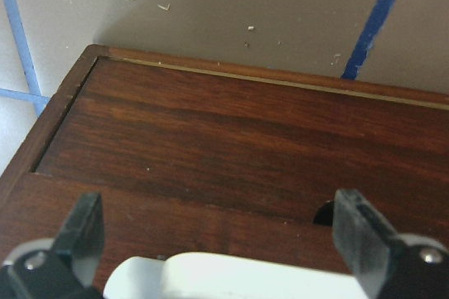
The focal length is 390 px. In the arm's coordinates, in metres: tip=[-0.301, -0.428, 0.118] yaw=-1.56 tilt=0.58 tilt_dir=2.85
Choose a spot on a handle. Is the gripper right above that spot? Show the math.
Handle: at (233, 274)
Where the gripper would land: (247, 28)
Error right in the image ≈ 0.010 m, after correcting for the viewing angle (in raw pixels, the point is left of the landing spot)
Error up in the image ≈ -0.008 m
Image right, in the arm's axes = (cos(yaw), sin(yaw)) = (cos(-1.56), sin(-1.56)) = (0.011, -1.000)
Image up, in the arm's axes = (-sin(yaw), cos(yaw)) = (1.000, 0.011)
Move = error right × image right + error up × image up = 0.010 × (0.011, -1.000) + (-0.008) × (1.000, 0.011) = (-0.008, -0.010) m
Goal = tip + move = (-0.301, -0.428) + (-0.008, -0.010) = (-0.309, -0.438) m
Length of the move = √((-0.008)² + (-0.010)²) = 0.013 m
Lined up (within 0.02 m)? 0.013 < 0.02, so yes
